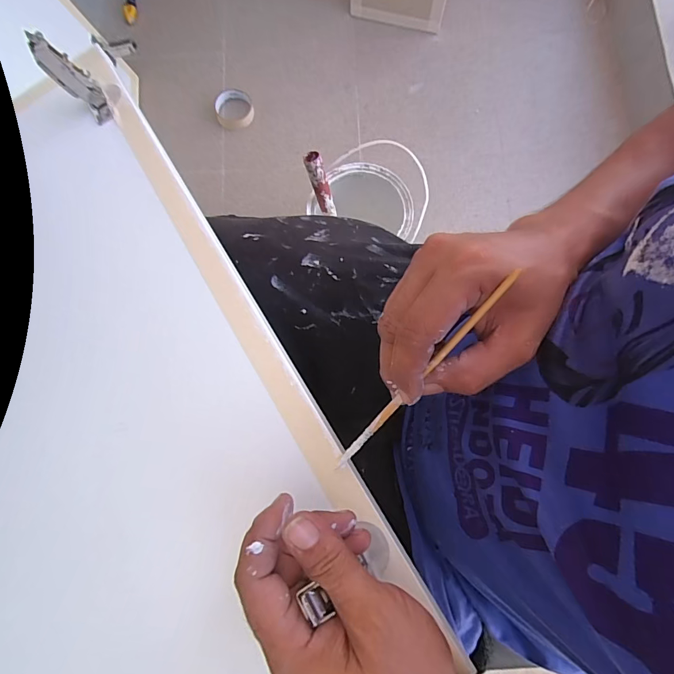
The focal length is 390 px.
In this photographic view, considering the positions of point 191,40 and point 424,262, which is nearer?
point 424,262

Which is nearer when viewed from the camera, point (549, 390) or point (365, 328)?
point (549, 390)

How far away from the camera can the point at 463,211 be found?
818mm

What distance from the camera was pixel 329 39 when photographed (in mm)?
907

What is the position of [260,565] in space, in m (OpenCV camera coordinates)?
(-0.039, 0.116, 0.200)

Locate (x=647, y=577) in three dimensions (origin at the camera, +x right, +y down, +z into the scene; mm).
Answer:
(119, 92, 151)

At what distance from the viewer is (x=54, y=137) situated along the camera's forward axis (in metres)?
0.415

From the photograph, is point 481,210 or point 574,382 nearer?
point 574,382

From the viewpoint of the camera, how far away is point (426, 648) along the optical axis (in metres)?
0.185

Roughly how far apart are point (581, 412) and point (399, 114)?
2.785 feet

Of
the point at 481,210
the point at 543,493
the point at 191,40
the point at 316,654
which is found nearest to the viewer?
the point at 316,654

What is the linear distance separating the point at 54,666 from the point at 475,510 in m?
0.379

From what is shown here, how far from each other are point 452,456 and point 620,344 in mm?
132

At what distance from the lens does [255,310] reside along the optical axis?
332 mm

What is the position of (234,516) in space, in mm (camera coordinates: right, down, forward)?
(-128, 224, 492)

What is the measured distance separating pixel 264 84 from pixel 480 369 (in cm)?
92.6

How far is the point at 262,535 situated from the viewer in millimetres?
208

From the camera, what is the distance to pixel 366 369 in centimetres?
37.2

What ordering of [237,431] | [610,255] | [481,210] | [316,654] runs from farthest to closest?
[481,210]
[237,431]
[610,255]
[316,654]

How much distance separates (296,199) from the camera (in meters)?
0.841

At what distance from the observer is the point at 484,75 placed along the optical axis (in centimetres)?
89.2

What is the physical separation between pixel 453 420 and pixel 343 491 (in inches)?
3.65

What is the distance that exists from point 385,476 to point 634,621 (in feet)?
0.704
